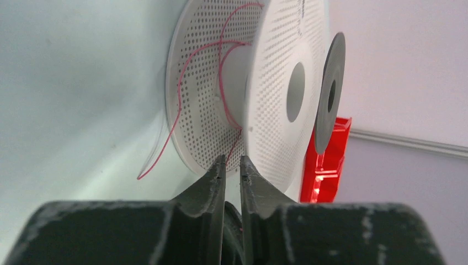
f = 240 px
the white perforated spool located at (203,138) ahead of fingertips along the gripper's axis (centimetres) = 5
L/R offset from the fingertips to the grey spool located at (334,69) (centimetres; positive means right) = +15
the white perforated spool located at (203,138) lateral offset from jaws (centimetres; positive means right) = -3
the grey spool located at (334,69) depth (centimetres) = 36
